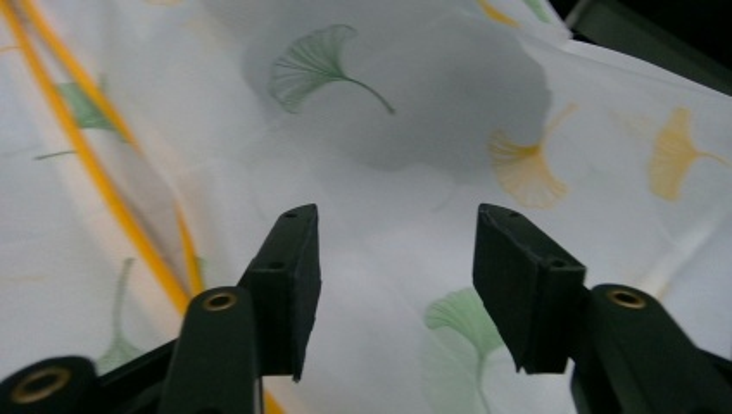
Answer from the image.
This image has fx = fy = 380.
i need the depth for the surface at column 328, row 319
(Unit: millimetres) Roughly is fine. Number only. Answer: 169
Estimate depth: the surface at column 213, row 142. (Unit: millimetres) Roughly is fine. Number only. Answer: 200
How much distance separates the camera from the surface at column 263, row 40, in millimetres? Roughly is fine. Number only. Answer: 258
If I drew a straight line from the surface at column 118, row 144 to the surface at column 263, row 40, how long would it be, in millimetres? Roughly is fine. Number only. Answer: 123
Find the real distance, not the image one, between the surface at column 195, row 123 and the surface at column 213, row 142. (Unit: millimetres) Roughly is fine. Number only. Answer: 16
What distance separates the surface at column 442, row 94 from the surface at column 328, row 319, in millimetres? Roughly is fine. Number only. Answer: 191
